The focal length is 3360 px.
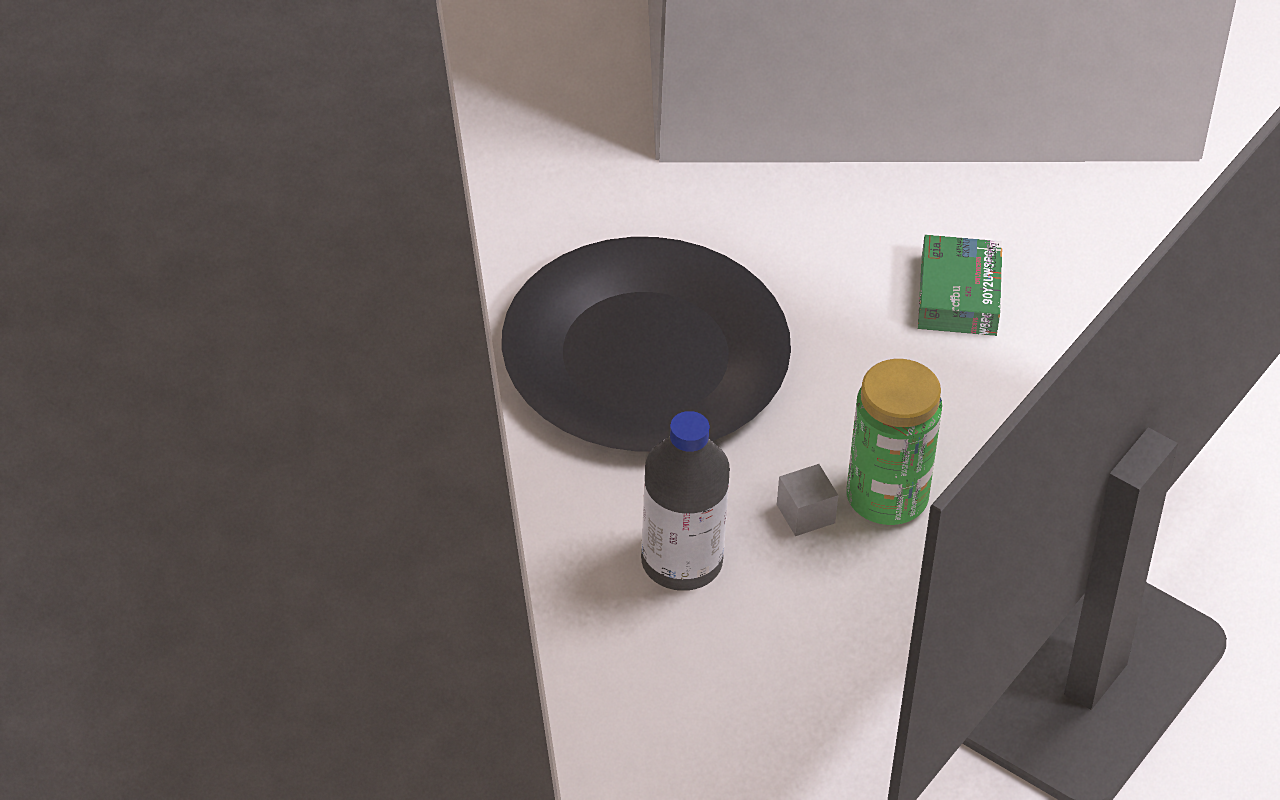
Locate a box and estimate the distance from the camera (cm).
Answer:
(960, 285), 288.8 cm

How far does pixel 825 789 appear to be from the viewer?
2.576 m

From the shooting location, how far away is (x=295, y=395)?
12.261ft

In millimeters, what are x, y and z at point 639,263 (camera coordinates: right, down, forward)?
(0, -118, 2918)

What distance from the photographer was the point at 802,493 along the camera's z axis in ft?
8.930

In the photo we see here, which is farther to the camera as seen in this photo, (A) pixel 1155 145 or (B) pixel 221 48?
(B) pixel 221 48

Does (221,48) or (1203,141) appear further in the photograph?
(221,48)

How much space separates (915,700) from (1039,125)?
2.817ft

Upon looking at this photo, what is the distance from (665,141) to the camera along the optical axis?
299.7cm

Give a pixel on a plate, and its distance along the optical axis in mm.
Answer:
[645, 341], 2869 mm

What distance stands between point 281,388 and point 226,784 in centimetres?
53.2

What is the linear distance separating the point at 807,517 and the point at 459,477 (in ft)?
3.270

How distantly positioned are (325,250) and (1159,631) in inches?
58.35

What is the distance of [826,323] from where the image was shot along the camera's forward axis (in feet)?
9.495

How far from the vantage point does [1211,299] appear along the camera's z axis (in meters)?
2.440

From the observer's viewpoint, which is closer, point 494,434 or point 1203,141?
point 1203,141

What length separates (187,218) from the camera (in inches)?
153.99

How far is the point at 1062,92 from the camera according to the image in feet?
9.732

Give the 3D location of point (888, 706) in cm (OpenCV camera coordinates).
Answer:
(19.4, 24.0, 262.9)
